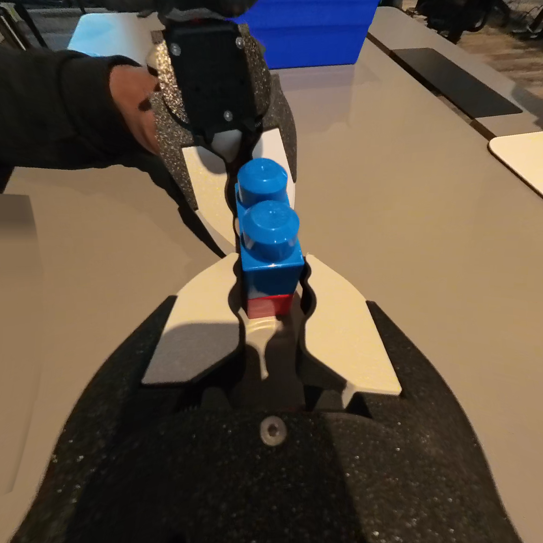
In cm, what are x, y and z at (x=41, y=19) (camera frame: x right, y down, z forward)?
(-250.2, -273.6, 247.8)

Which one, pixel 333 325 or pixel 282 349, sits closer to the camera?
pixel 333 325

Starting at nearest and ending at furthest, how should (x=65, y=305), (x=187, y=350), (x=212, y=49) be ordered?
(x=187, y=350) < (x=212, y=49) < (x=65, y=305)

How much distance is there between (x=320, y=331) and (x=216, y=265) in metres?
0.059

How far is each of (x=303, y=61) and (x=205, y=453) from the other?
537mm

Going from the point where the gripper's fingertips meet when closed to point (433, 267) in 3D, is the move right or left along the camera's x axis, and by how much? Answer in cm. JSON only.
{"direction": "right", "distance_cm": 14.8}

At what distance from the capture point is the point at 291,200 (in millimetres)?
187

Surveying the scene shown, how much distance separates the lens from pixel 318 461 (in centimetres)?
4.4

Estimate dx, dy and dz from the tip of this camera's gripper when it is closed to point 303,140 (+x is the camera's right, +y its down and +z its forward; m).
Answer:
(0.042, -0.161, 0.154)

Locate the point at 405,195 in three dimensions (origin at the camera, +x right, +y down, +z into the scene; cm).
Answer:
(14.8, -8.4, 25.2)

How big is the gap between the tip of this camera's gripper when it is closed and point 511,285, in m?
0.220

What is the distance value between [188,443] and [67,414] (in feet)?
0.512

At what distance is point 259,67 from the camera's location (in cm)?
15.0

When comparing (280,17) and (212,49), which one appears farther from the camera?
(280,17)

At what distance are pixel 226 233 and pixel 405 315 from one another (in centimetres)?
15.7

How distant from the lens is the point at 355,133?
0.309 m

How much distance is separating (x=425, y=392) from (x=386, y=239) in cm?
18.8

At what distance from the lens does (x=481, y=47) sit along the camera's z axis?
2.695 m

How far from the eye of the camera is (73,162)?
24.8 centimetres

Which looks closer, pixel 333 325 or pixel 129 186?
pixel 333 325

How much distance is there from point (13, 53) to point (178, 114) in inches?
7.35

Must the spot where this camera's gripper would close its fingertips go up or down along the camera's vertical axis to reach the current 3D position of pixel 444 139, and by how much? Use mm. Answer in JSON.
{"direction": "up", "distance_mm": 169}

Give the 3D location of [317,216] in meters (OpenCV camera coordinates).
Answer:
(0.047, -0.057, 0.233)

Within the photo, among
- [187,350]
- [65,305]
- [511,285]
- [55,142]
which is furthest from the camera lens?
[55,142]

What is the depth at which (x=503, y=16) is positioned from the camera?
3251 mm

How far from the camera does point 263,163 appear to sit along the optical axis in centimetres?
12.1

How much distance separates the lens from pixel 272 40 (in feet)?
1.177
